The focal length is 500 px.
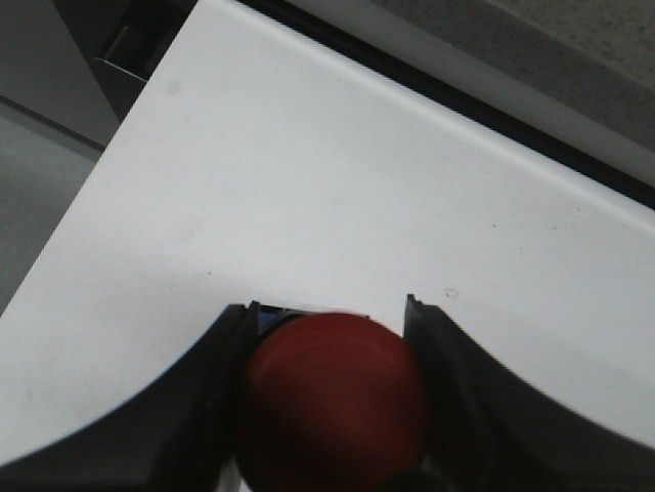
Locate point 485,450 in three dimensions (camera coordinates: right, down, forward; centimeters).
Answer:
(2.3, 3.3, 7.4)

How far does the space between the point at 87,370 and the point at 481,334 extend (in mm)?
230

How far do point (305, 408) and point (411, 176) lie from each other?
250 mm

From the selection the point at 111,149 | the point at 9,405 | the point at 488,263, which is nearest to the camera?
the point at 9,405

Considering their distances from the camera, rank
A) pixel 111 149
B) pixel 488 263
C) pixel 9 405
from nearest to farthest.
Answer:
pixel 9 405
pixel 111 149
pixel 488 263

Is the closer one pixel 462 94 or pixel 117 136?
pixel 117 136

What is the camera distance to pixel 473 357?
94 mm

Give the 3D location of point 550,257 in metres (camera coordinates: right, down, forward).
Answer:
(0.146, 0.023, 0.333)

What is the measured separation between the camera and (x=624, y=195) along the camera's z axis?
35.2 cm

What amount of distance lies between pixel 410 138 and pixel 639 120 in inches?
5.09

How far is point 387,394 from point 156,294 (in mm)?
220

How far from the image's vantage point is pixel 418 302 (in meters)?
0.12

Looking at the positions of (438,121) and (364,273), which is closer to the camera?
(364,273)

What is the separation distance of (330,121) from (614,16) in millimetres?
167

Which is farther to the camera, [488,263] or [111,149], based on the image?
[488,263]

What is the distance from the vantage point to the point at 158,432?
2.68 inches

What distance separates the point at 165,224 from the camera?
0.30m

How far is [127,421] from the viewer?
7.1cm

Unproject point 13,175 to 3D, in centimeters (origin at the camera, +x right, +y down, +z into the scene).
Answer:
(-64.7, -9.8, 104.2)

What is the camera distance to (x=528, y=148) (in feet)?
1.15

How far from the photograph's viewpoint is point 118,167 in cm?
30.1

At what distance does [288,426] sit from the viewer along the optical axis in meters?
0.10

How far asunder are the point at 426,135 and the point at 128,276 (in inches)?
8.16
